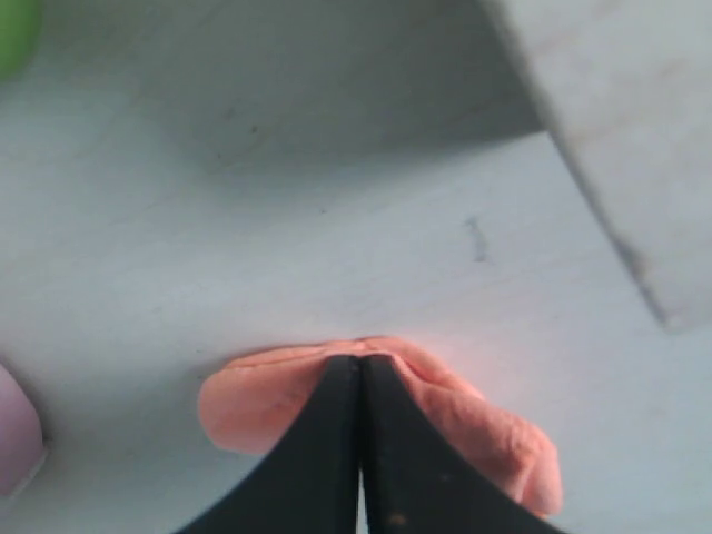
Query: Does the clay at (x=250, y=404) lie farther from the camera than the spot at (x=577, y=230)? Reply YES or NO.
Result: YES
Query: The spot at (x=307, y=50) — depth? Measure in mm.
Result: 81 mm
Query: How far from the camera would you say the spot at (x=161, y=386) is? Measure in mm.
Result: 120 mm
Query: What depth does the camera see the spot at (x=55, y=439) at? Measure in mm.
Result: 135 mm
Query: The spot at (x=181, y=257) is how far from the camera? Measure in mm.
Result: 103 mm
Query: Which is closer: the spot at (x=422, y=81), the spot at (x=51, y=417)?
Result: the spot at (x=422, y=81)
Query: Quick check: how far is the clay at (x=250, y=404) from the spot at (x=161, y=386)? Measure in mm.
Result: 23 mm
